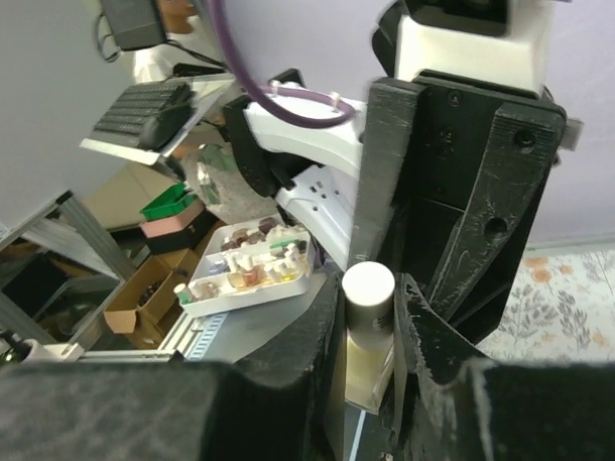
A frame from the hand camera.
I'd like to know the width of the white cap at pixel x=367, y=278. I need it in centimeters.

1.5

